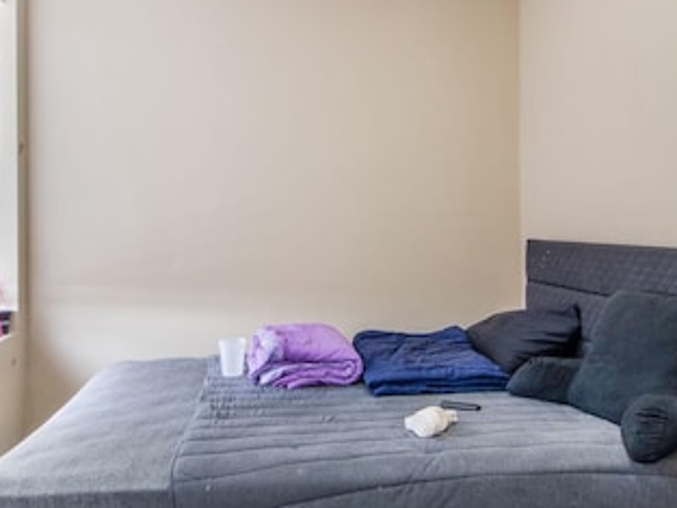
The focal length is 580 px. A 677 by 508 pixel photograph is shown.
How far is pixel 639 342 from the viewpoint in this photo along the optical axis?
195cm

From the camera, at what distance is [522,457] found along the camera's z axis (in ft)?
5.52

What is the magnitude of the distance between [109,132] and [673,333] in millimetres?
2788

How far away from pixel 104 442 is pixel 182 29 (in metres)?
2.25

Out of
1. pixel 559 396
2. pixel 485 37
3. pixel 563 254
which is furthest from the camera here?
pixel 485 37

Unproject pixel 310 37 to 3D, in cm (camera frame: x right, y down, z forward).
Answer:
(-16, -123, 321)

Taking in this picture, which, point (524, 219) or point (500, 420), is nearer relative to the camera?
point (500, 420)

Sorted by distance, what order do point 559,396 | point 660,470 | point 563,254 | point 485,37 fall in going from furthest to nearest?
point 485,37 → point 563,254 → point 559,396 → point 660,470

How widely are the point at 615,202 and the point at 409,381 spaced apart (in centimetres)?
121

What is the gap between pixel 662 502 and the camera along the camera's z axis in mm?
1673

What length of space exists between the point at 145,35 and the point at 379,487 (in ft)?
8.65

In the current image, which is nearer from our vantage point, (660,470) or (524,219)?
(660,470)

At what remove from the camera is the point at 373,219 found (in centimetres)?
331

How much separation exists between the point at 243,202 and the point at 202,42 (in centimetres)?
91

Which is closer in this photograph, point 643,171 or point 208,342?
point 643,171

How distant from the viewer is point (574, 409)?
6.87 ft

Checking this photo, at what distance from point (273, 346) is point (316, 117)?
4.52ft

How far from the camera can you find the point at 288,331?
8.90 ft

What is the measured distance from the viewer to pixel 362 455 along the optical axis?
1.69 meters

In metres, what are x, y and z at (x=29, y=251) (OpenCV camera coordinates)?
(-1.65, -0.02, 3.07)

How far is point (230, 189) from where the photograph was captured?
3.19 m

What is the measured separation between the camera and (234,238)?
126 inches

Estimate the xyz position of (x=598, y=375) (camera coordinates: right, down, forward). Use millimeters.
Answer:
(913, 422, 2050)
